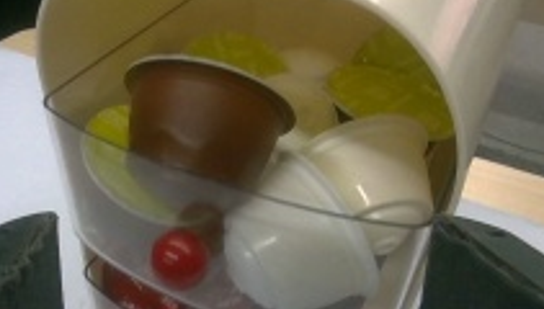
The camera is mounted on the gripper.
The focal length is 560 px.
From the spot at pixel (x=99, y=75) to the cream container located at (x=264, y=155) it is 6.8 cm.
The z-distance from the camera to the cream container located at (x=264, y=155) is 16.5 cm.
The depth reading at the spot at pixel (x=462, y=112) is 12.6 cm.
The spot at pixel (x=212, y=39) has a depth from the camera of 24.0 cm.
